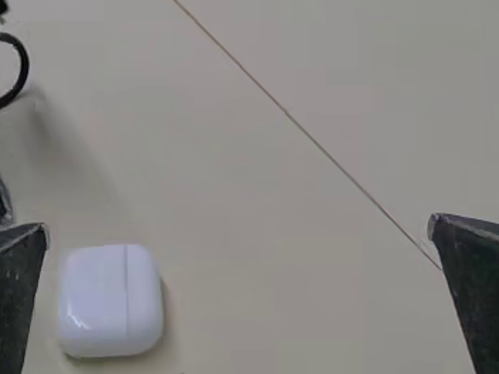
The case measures 0.04 metres across.
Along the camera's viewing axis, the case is 0.22 metres out.
